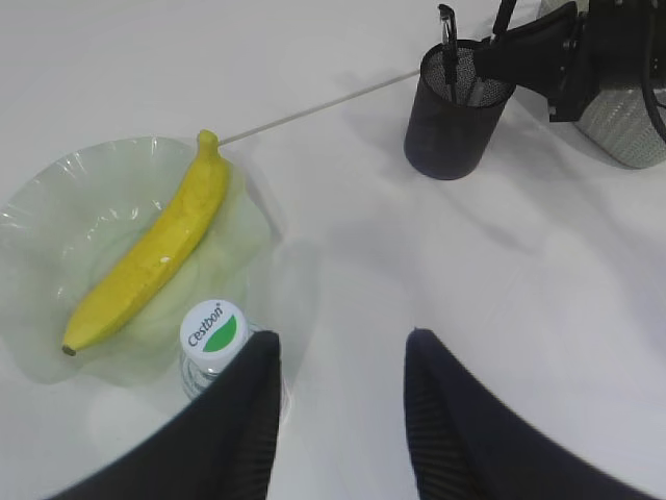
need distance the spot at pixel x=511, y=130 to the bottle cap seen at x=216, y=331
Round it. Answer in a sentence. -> The real-world distance between the spot at pixel x=511, y=130 and the bottle cap seen at x=216, y=331 is approximately 16 inches.
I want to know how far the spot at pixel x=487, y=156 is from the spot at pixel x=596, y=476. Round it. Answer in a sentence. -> The real-world distance between the spot at pixel x=487, y=156 and the spot at pixel x=596, y=476 is approximately 19 inches.
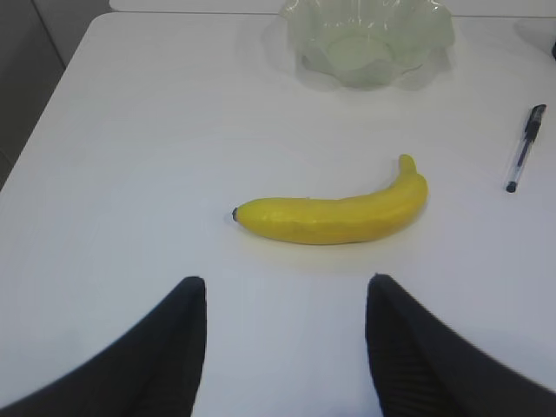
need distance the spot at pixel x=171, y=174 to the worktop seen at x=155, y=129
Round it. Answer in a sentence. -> The real-world distance between the spot at pixel x=171, y=174 and the worktop seen at x=155, y=129 is approximately 3 inches.
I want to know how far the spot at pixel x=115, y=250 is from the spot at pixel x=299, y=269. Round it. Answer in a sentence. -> The real-world distance between the spot at pixel x=115, y=250 and the spot at pixel x=299, y=269 is approximately 7 inches.
